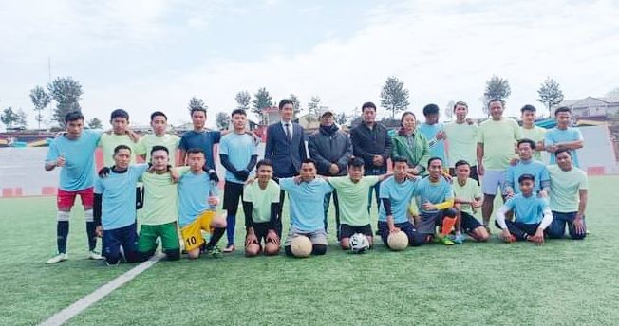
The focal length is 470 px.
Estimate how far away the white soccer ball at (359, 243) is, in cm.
523.0
